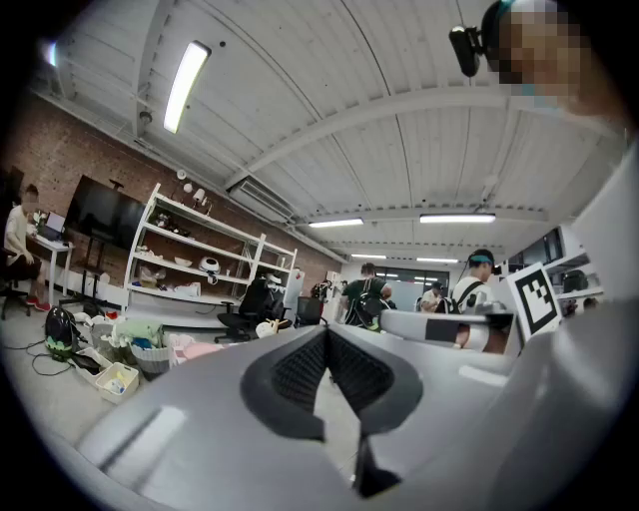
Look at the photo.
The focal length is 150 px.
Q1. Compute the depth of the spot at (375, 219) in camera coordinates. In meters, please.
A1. 2.76 m or so.

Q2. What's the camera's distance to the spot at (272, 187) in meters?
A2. Somewhere near 2.72 m.

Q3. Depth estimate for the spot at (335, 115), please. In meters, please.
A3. Roughly 1.16 m.

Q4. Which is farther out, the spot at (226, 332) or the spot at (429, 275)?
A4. The spot at (429, 275) is the farther one.

